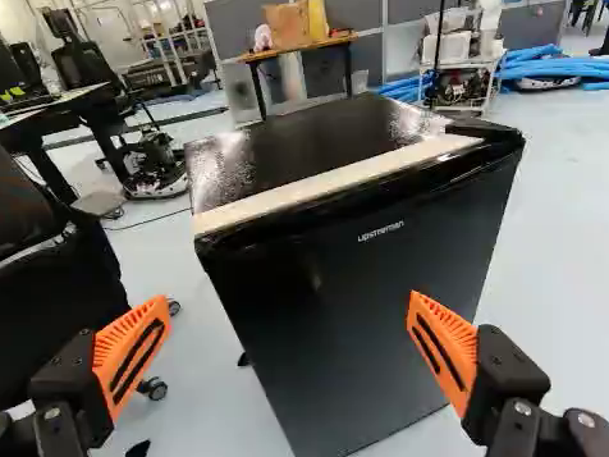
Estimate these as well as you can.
### The door at (380,314) further away than the blue tubing at (585,69)? Reply YES or NO.
NO

### Quick one: the pale strip at (334,187) or point (466,234), which is farther out from the camera?
point (466,234)

### Need depth of point (65,80) from the camera. Give it in cm.
219 centimeters

### Give the depth of point (110,410) relative to the camera. Give it in cm.
12 centimeters

